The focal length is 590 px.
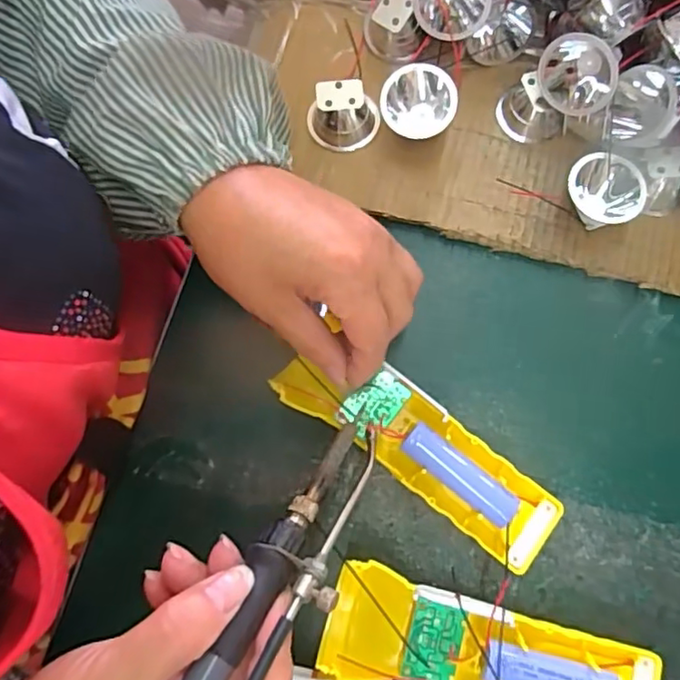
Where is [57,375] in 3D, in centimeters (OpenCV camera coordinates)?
(-9.8, 1.1, 22.7)

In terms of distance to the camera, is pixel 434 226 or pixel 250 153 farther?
pixel 434 226

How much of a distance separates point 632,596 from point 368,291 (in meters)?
0.215

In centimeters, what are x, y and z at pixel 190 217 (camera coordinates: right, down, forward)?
(-6.0, -5.2, 25.5)

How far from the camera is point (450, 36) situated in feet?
1.097

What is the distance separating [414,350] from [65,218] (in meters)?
0.186

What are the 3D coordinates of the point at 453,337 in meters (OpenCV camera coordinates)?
(0.067, -0.002, 0.339)

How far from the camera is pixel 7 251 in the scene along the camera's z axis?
0.209m

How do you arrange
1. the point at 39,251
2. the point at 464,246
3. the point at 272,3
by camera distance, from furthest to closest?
the point at 272,3 → the point at 464,246 → the point at 39,251

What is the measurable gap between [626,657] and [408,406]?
0.536 feet

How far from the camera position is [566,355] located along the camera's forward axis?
0.332 m

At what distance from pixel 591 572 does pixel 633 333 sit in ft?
0.439

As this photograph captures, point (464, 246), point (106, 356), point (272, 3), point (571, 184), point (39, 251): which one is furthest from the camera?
point (272, 3)

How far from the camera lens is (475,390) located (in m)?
0.331

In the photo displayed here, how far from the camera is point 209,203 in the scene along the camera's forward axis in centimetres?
25.1

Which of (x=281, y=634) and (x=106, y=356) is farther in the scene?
(x=106, y=356)

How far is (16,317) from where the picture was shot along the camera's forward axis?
0.709 feet

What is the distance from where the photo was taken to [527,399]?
1.079 feet

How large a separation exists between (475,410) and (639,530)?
4.25 inches

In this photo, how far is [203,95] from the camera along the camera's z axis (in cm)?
25.4

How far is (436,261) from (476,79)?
12.3cm

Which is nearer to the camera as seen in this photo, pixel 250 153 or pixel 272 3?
pixel 250 153

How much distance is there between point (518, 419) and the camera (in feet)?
1.070
